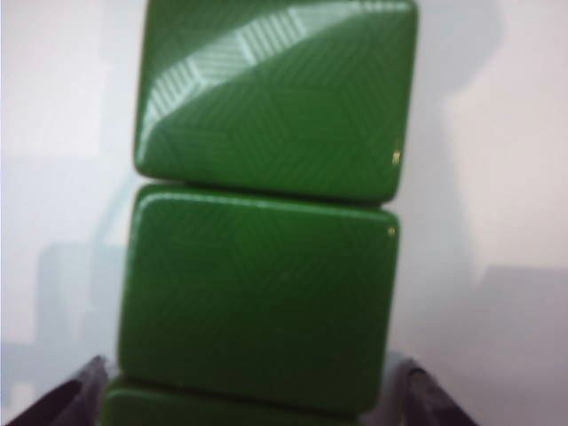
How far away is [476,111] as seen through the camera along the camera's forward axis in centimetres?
10.2

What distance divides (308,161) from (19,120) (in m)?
0.094

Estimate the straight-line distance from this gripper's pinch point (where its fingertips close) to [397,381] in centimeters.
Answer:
3.9

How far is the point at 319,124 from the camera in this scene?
6.1 centimetres

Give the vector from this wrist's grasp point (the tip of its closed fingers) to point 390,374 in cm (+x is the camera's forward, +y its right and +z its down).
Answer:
(1.1, 3.5, 0.4)

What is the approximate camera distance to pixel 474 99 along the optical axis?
0.102 m

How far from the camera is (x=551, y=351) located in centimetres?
10.2

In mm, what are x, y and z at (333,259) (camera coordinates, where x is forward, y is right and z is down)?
(61, 6, 7)

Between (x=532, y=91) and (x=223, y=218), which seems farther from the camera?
(x=532, y=91)

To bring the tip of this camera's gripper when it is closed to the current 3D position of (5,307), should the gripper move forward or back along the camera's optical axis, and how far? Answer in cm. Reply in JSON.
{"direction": "forward", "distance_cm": 1.9}

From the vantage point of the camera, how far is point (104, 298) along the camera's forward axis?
11.2 cm

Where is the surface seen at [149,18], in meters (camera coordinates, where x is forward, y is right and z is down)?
(0.063, -0.022, -0.030)

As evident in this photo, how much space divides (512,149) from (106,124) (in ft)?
0.348

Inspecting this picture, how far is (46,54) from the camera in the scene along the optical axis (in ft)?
0.362

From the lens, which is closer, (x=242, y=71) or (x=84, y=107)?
(x=242, y=71)

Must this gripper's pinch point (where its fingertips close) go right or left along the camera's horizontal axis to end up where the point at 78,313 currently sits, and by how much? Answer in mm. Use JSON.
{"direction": "left", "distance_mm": 50}

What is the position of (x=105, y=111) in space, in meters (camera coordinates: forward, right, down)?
(0.110, -0.050, -0.028)

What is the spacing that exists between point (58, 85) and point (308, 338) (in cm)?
9.8

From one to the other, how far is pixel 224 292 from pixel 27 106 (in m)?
0.089

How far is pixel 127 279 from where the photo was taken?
6.5cm

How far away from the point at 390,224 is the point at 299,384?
2.8cm

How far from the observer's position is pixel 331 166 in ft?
0.199

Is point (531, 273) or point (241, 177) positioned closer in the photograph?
point (241, 177)

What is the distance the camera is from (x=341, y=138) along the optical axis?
0.198ft

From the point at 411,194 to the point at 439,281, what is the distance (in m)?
0.024
